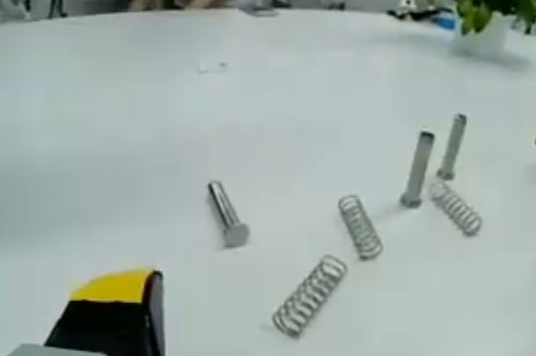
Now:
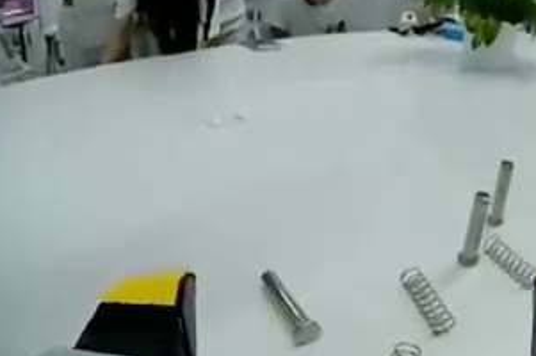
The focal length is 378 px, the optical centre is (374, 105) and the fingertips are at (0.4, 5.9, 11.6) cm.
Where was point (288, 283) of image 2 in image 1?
[229, 193]
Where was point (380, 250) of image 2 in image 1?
[326, 181]
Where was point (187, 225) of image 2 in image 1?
[153, 144]
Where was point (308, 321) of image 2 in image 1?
[239, 223]
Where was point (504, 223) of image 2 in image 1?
[455, 177]
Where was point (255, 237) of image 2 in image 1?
[212, 160]
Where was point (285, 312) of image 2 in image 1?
[220, 214]
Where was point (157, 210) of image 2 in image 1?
[129, 132]
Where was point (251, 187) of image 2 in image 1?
[220, 121]
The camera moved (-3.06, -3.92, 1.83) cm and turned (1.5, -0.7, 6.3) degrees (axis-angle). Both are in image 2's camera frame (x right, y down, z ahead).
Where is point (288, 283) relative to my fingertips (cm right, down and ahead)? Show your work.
In image 1: (229, 193)
Lens distortion: too large to triangulate
Depth ~ 23.1 cm
Right of the camera ~ -5.9 cm
Down from the camera ~ 12.0 cm
Offset = (right, down, depth) - fingertips = (-5.9, 12.0, 23.1) - (0.4, 5.9, 11.6) = (-6.3, 6.1, 11.5) cm
If I closed now, would that point be between the fingertips? no
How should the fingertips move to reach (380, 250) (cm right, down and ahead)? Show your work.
In image 1: (326, 181)
Lens distortion: too large to triangulate
Depth ~ 27.3 cm
Right of the camera ~ 0.4 cm
Down from the camera ~ 11.0 cm
Offset = (right, down, depth) - fingertips = (0.4, 11.0, 27.3) - (0.4, 5.9, 11.6) = (0.0, 5.1, 15.7) cm
If I closed now, would that point be between the fingertips? no
